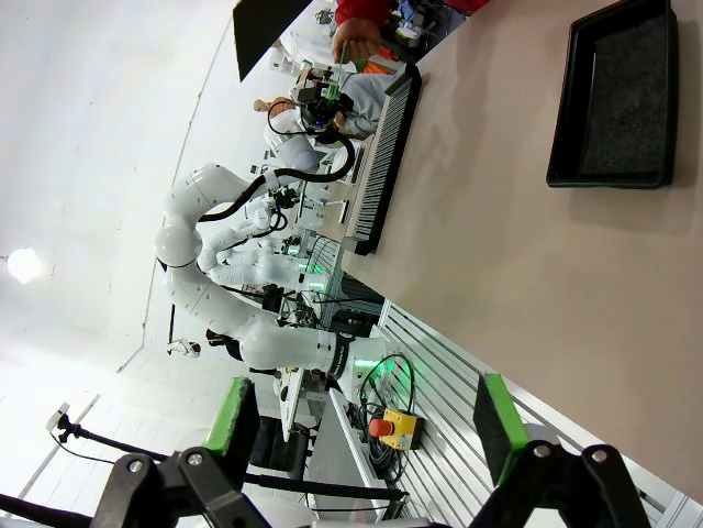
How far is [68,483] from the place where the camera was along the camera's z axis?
7.201 feet

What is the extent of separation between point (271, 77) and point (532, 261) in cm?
509.4

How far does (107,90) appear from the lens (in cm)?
408.6

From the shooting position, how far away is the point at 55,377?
132.54 inches

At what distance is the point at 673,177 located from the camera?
21.8 cm

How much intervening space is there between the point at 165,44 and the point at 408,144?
4.973m

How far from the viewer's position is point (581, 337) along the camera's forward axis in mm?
289

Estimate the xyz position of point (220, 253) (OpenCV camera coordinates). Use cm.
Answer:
(-76.4, -11.7, 217.6)

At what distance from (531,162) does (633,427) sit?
306 mm

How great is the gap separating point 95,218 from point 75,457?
3.150m

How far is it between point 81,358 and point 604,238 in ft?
17.341

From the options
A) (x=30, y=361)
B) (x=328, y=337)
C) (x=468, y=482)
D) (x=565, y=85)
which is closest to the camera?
(x=565, y=85)

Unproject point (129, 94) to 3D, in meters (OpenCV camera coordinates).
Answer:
(-2.917, -2.333, 4.184)

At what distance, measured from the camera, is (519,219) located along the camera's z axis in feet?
1.362

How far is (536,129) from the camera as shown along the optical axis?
0.406 meters

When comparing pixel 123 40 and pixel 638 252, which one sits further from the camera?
pixel 123 40

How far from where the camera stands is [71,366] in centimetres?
373.1

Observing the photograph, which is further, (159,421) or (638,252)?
(159,421)

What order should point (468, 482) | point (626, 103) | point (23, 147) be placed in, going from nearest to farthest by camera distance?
point (626, 103) < point (468, 482) < point (23, 147)

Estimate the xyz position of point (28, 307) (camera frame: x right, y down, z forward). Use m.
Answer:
(-4.707, 0.481, 4.315)

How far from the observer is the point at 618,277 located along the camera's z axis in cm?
26.1

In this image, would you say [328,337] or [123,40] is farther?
[123,40]

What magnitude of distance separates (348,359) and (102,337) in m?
5.185
